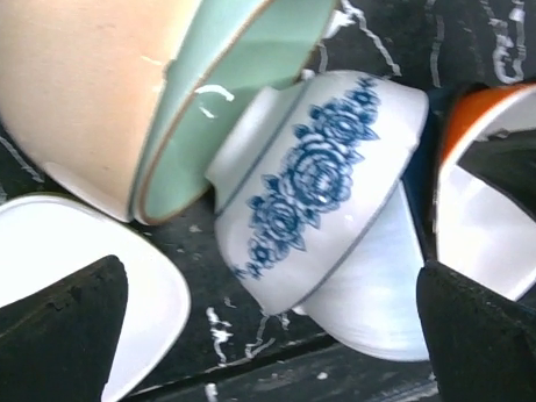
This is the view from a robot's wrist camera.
To get my fingers lined up with the white bowl seen at (42, 236), which way and how far do I move sideways?
Answer: 9.9 cm left
How far laterally do the gripper fingers have to travel to be aligned with the patterned bowl seen at (306, 169)?
Answer: 1.2 cm right
If the hand keeps moving straight where it points, how far until the fingertips are level with the white bowl seen at (42, 236)?
Answer: 4.6 cm
